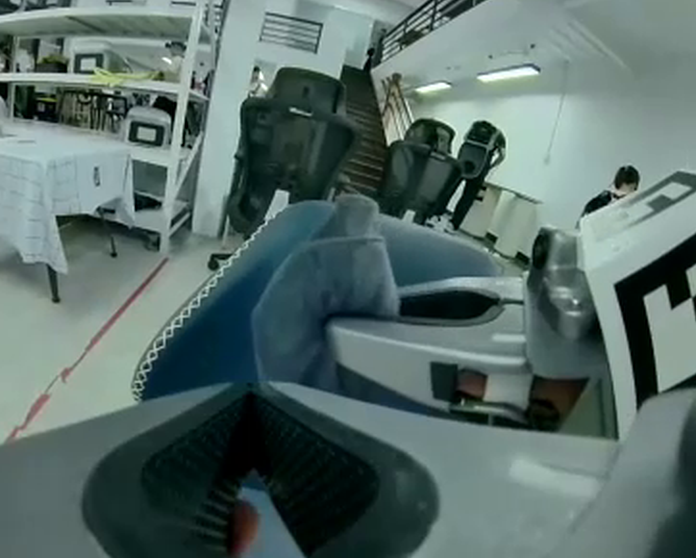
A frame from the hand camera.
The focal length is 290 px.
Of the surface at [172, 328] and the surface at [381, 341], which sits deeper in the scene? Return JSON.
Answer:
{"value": "surface at [172, 328]"}
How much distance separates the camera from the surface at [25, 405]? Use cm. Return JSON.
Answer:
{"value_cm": 49.4}
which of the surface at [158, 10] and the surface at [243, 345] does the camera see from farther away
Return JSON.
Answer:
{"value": "surface at [158, 10]"}
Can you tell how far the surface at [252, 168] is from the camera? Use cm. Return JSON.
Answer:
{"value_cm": 118.7}
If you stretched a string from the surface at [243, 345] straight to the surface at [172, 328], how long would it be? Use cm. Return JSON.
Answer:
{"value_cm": 6.4}
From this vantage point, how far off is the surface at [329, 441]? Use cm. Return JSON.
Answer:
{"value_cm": 7.8}
